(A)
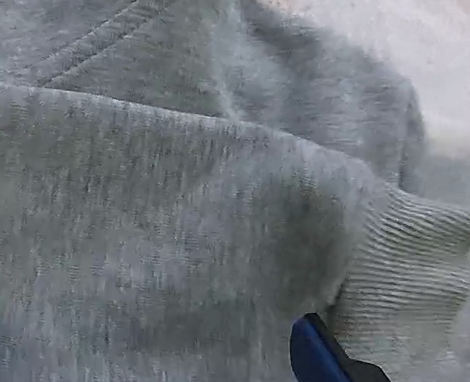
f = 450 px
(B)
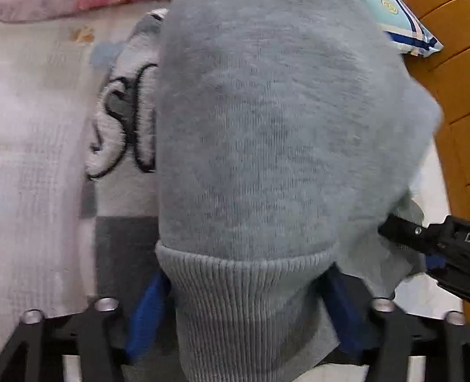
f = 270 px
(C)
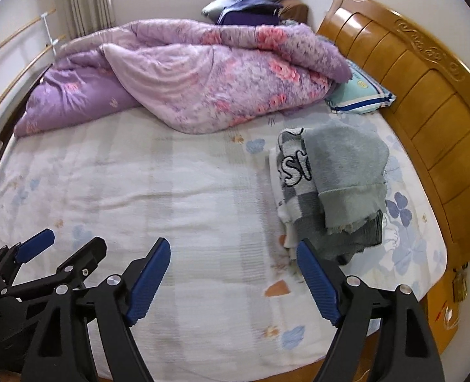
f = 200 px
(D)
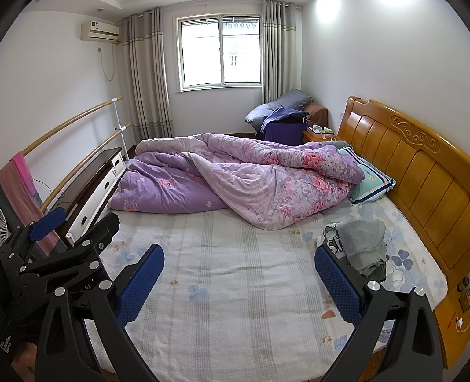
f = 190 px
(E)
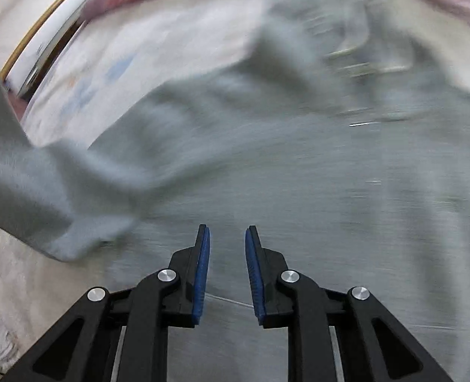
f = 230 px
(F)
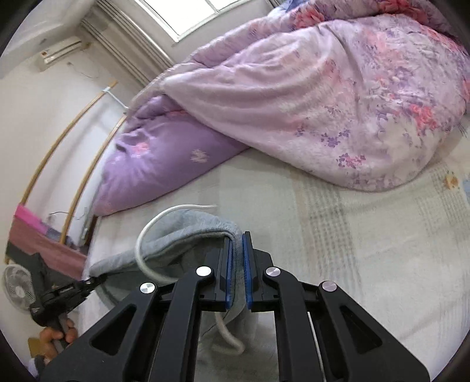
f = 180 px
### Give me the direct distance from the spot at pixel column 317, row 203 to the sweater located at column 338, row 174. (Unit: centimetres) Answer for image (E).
3.0 centimetres

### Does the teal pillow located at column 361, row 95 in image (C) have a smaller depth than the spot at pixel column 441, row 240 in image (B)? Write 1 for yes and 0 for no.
0

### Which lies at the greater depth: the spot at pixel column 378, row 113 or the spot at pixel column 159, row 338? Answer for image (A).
the spot at pixel column 378, row 113

